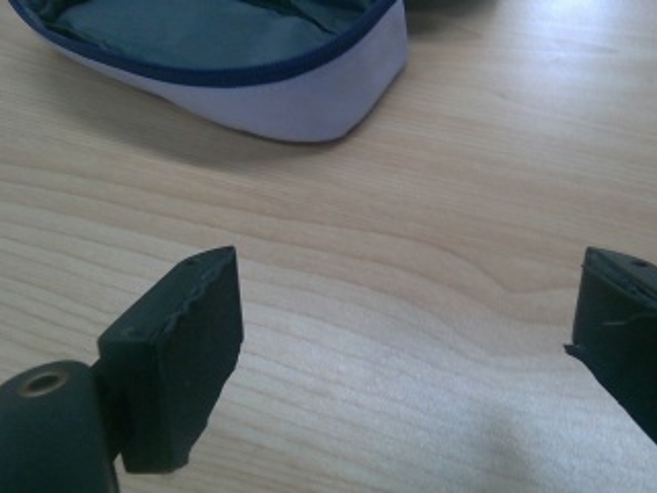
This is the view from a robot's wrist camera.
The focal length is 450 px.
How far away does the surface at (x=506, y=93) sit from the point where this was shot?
The surface at (x=506, y=93) sits about 21 centimeters away.
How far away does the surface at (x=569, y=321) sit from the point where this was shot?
The surface at (x=569, y=321) sits about 14 centimeters away.
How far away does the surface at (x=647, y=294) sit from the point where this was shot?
The surface at (x=647, y=294) sits about 7 centimeters away.
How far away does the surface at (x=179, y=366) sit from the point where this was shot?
The surface at (x=179, y=366) sits about 7 centimeters away.
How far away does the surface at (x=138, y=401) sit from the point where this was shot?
The surface at (x=138, y=401) sits about 7 centimeters away.
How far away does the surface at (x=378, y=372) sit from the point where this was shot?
The surface at (x=378, y=372) sits about 14 centimeters away.
